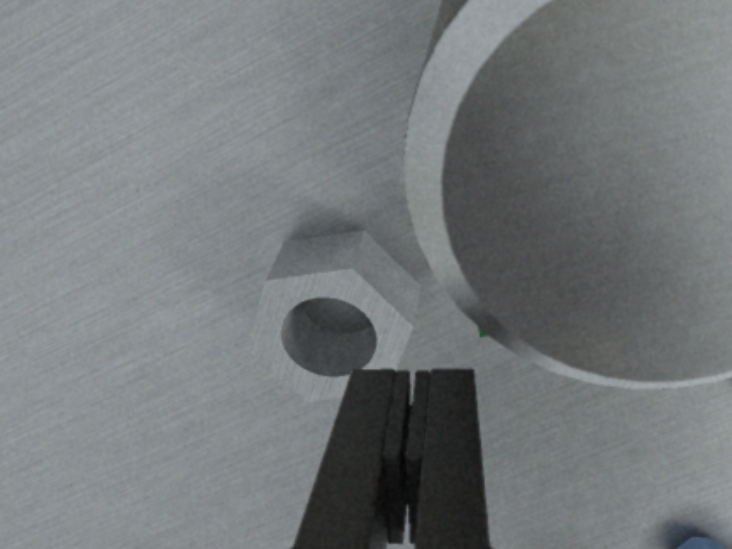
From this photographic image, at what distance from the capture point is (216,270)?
0.259m

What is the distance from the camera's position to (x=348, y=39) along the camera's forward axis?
0.721 feet

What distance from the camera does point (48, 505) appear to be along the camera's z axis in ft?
1.030

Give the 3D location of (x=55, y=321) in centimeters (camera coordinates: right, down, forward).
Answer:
(-8.7, 1.3, 27.5)

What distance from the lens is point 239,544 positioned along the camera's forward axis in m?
0.313

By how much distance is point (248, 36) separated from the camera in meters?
0.223

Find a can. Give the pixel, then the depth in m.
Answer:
[661,119], 0.082 m

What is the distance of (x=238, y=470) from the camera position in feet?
0.970

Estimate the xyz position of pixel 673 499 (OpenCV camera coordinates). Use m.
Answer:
(0.096, 0.071, 0.279)

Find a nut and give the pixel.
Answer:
(321,348)

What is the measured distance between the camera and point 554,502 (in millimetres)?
286

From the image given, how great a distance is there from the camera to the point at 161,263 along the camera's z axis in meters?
0.260
